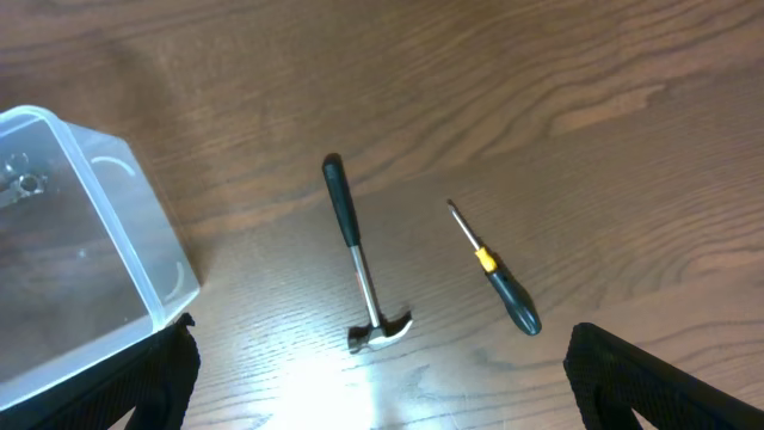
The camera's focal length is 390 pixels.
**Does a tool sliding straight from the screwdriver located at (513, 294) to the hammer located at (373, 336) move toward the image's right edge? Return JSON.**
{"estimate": "no"}

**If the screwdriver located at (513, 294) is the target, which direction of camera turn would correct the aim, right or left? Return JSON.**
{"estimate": "right"}

